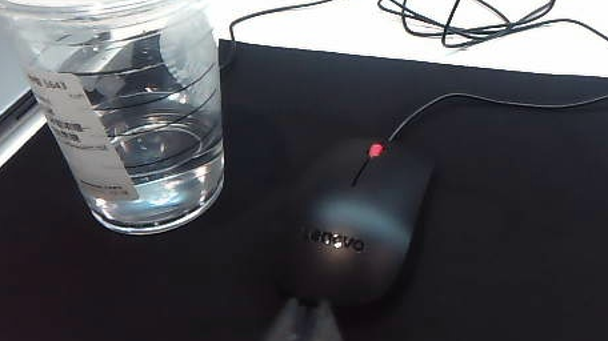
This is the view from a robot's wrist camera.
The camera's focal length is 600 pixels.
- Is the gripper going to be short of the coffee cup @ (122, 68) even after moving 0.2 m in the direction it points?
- No
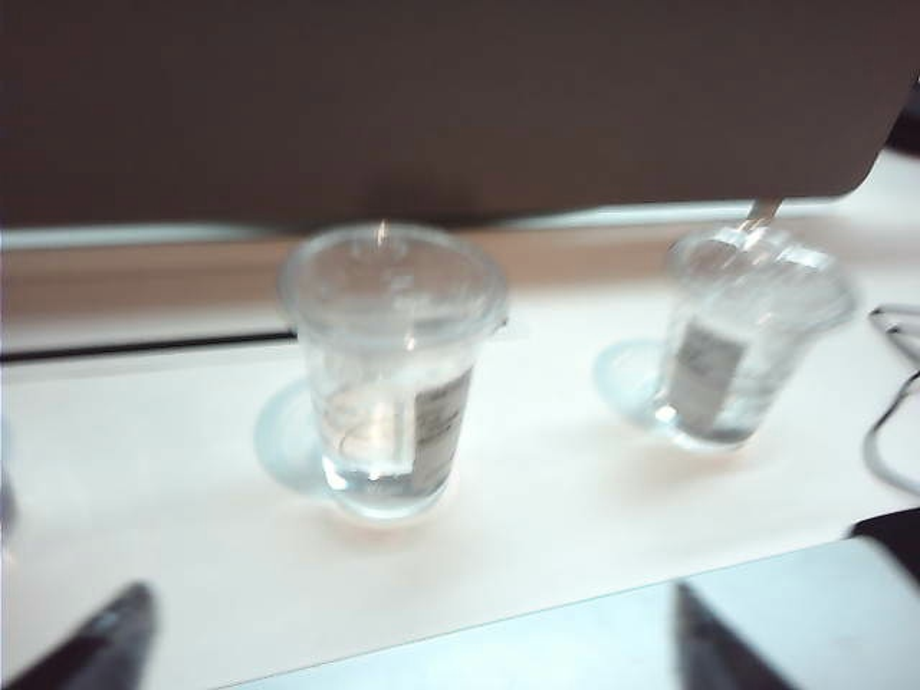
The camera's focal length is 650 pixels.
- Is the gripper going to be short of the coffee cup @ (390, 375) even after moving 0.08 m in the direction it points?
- Yes
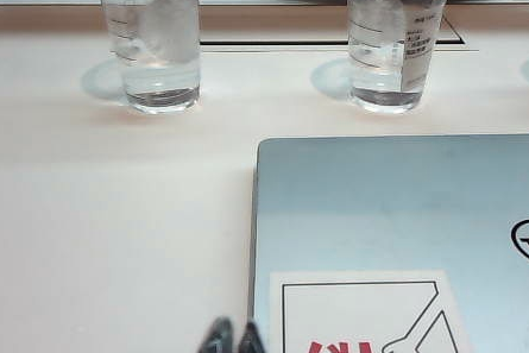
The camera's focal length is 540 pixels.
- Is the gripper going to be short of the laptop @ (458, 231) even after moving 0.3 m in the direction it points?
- No
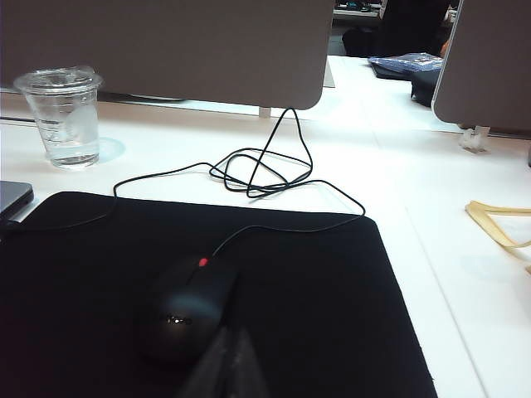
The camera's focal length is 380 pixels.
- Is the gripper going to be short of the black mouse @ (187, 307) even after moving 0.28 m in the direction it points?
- No
